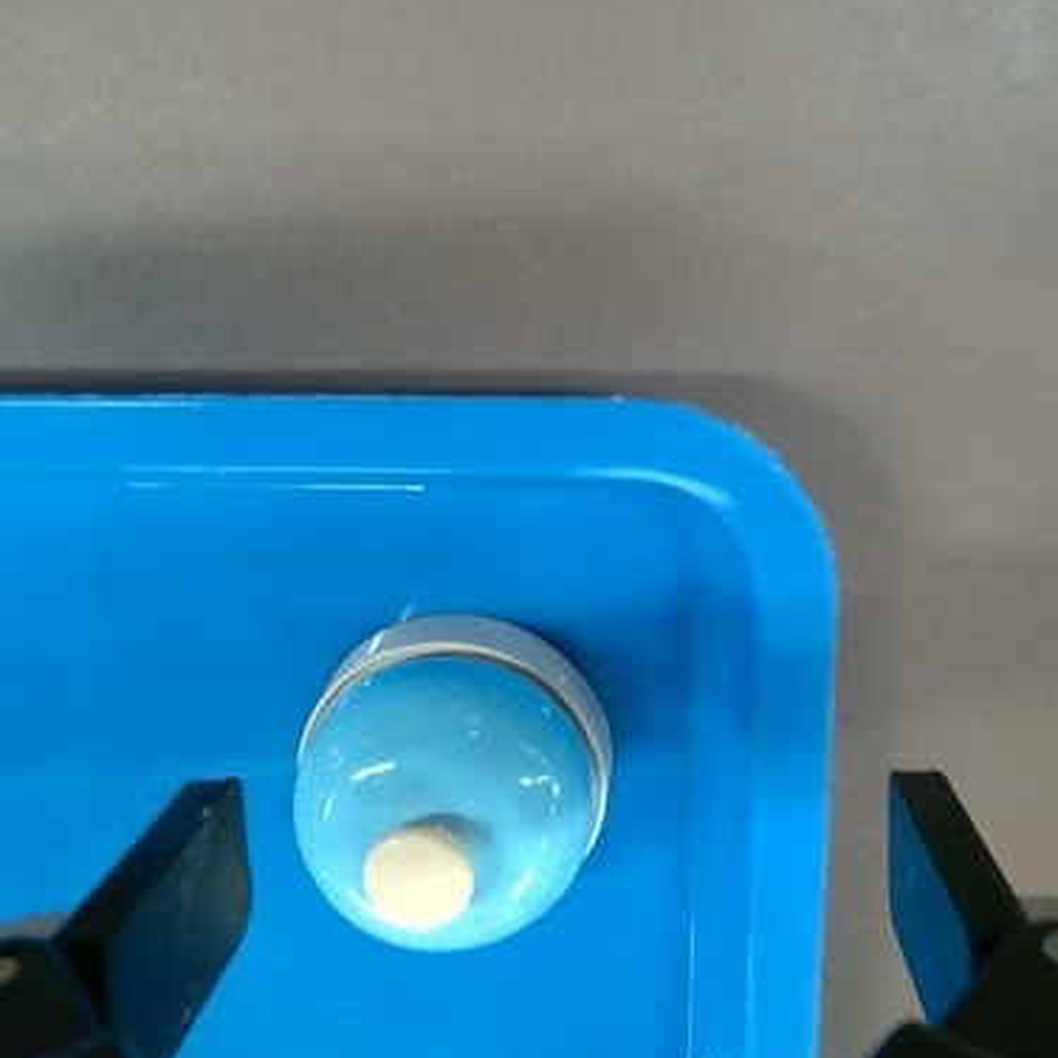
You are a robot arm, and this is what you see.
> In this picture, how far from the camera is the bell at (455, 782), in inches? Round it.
8 in from the camera.
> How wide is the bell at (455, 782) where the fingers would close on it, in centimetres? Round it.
6 cm wide.
